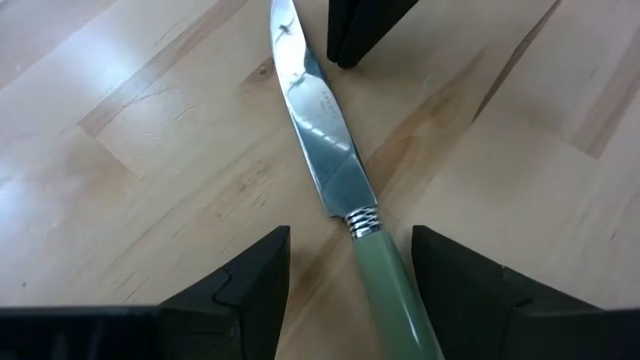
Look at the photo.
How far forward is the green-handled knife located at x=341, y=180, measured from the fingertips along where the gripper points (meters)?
It's 0.013 meters.
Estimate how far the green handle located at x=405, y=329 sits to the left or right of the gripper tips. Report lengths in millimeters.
15 millimeters right to line up with the green handle located at x=405, y=329.
